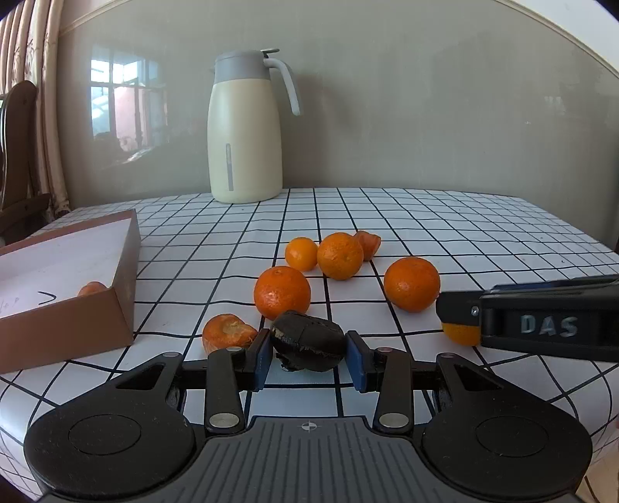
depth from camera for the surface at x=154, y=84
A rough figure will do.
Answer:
Somewhere near 0.48 m.
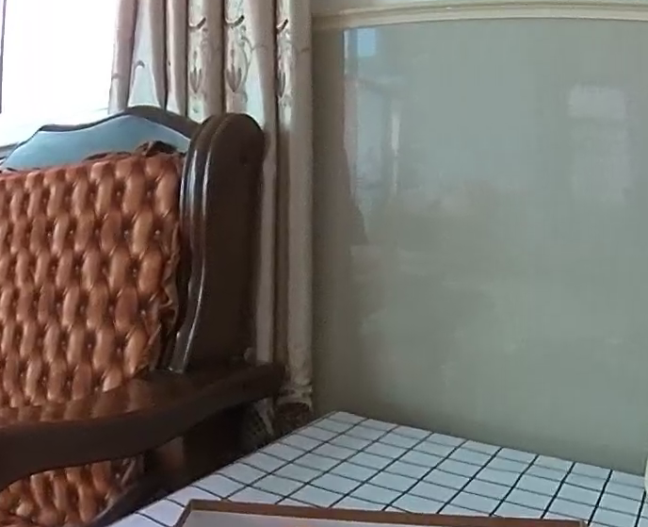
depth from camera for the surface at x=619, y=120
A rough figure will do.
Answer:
Somewhere near 0.79 m.
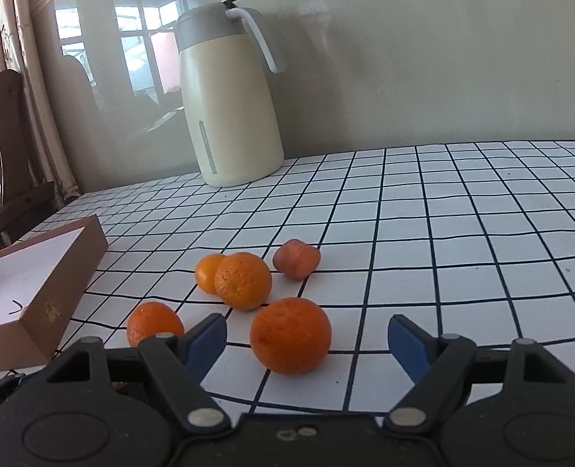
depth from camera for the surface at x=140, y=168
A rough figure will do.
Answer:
Somewhere near 0.71 m.
